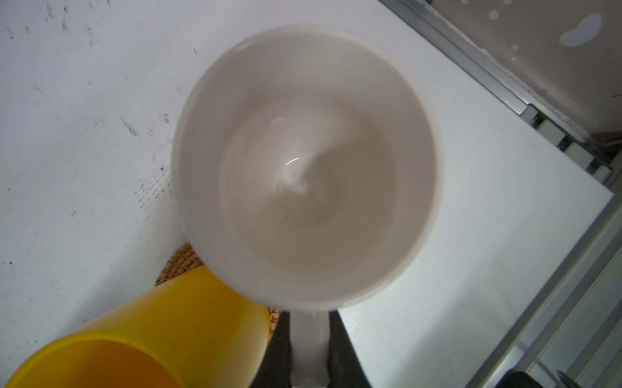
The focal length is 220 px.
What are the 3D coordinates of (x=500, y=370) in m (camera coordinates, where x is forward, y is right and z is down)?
(0.166, 0.144, 0.129)

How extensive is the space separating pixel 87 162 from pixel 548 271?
388 mm

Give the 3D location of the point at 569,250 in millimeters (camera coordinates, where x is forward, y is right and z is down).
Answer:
(169, 201, 43)

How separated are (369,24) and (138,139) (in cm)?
21.9

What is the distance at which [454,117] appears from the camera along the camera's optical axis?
0.179 meters

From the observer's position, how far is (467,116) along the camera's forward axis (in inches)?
7.02

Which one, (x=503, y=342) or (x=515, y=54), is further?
(x=515, y=54)

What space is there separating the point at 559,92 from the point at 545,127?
0.044m

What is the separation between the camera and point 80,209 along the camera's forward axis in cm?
18.7

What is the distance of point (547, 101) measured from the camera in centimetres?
20.1

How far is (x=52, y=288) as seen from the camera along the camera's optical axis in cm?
18.3

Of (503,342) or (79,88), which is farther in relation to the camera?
(79,88)

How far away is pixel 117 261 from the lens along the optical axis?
0.599 feet

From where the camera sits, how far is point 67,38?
0.198 meters

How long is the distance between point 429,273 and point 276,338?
0.475ft

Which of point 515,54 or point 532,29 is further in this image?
point 515,54

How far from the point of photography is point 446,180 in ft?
0.576
